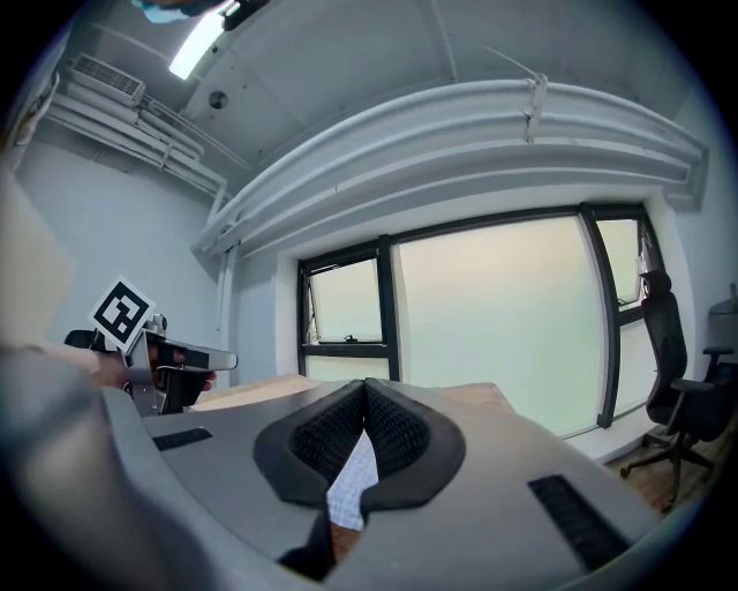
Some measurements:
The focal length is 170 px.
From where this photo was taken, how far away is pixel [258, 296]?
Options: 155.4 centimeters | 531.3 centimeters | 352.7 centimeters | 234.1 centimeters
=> 155.4 centimeters
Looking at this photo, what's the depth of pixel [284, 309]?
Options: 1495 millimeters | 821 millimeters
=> 1495 millimeters
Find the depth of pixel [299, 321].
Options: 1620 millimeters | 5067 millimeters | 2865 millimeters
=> 1620 millimeters
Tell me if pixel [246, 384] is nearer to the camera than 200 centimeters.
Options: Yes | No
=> Yes
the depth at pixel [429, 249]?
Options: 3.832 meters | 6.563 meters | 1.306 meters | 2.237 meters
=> 1.306 meters
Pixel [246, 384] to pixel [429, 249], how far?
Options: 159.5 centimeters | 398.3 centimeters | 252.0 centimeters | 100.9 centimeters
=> 159.5 centimeters
